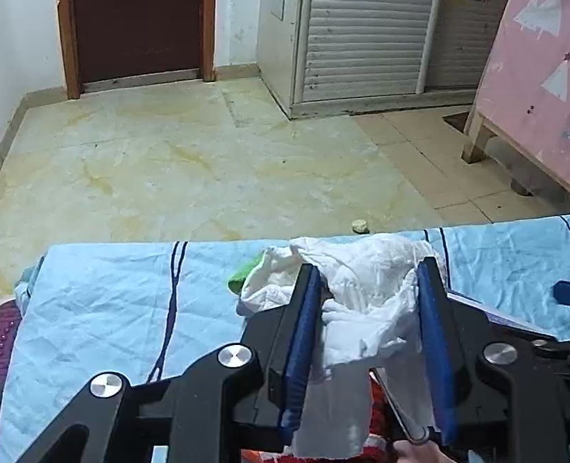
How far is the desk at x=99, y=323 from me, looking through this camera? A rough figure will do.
0.28 m

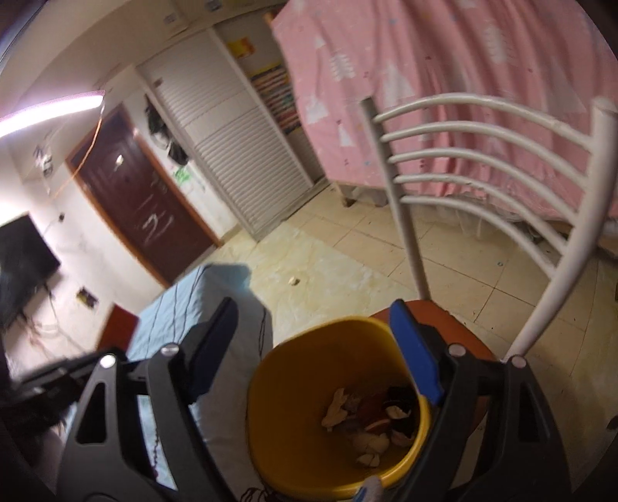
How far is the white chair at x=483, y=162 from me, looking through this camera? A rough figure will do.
0.20 m

